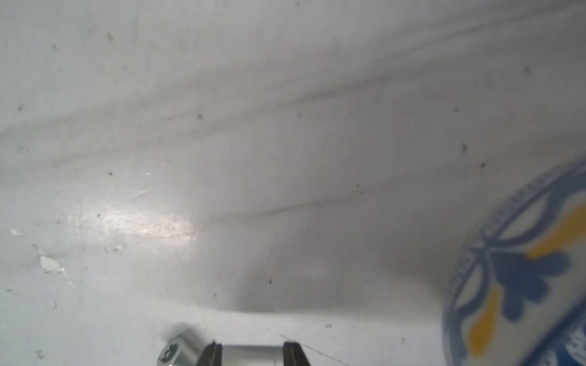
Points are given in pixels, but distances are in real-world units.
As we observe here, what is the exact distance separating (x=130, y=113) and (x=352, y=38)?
0.068 metres

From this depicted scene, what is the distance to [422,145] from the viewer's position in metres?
0.094

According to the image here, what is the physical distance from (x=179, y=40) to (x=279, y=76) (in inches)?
1.17

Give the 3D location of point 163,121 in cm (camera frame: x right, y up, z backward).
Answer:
(-4.1, 1.8, -8.1)

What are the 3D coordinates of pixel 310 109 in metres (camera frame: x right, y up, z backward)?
(0.004, 0.021, -0.086)

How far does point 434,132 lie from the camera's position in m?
0.093

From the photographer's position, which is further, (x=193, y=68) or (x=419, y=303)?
(x=419, y=303)

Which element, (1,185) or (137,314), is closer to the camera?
(1,185)

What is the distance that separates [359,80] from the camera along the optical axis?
86mm

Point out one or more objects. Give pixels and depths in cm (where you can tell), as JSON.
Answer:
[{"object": "small socket", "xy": [252, 363], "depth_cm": 7.7}, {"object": "blue-and-yellow patterned bowl", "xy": [568, 298]}]

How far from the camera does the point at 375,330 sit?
114 millimetres

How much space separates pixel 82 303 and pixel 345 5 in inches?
5.25

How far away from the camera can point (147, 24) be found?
0.241 feet

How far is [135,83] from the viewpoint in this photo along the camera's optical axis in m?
0.077

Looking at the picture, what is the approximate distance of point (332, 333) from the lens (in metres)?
0.112

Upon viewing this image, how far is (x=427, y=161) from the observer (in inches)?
3.77

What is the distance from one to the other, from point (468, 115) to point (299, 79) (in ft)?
0.174

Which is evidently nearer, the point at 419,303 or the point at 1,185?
the point at 1,185
